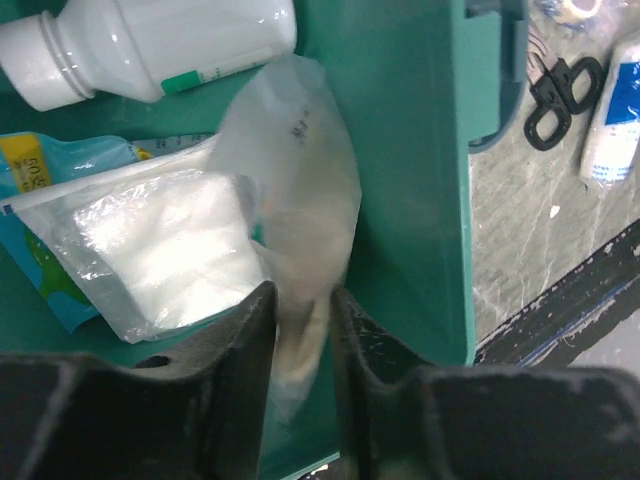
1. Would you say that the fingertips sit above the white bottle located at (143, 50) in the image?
no
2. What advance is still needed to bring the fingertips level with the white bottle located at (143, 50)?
about 0.051 m
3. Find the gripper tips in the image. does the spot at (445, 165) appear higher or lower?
higher
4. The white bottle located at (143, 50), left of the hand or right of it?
left
